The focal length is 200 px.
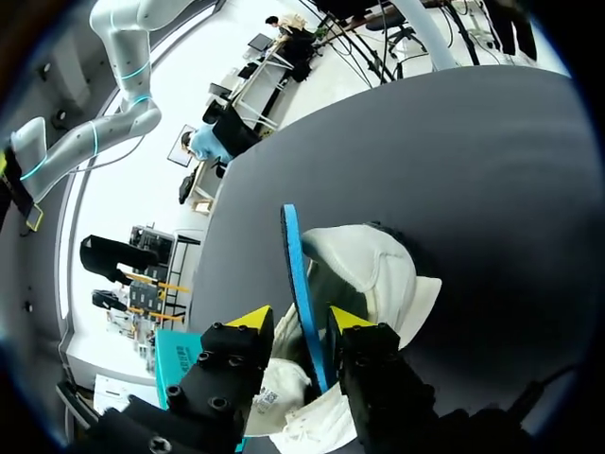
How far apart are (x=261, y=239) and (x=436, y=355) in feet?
1.142

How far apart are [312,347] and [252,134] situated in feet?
7.607

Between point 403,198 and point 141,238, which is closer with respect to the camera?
point 403,198

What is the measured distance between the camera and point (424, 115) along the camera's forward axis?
18.7 cm

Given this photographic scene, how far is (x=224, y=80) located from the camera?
253.1 cm

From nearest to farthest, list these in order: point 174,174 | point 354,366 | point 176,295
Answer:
1. point 354,366
2. point 174,174
3. point 176,295

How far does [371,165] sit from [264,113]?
371.0 centimetres

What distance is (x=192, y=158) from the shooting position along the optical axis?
2.483m

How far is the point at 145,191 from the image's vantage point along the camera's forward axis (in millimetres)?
2141

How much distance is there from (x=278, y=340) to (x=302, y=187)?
25.5 centimetres

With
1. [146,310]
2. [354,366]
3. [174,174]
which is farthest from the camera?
[174,174]

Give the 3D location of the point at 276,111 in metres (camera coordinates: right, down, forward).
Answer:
(-0.424, -2.106, 3.010)

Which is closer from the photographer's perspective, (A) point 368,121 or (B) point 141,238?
(A) point 368,121

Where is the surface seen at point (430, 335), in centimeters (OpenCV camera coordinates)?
(11.4, 9.0, 13.0)

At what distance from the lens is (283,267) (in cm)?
31.3

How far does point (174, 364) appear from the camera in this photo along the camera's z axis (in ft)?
1.133

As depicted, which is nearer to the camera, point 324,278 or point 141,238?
point 324,278

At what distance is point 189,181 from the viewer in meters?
2.280

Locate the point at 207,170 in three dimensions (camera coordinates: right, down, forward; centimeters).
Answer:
(-121.0, -79.5, 230.7)

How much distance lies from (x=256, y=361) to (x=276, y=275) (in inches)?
9.98

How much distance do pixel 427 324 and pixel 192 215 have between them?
3.112 m

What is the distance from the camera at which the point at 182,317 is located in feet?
7.140

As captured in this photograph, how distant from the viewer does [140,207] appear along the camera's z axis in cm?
212.1
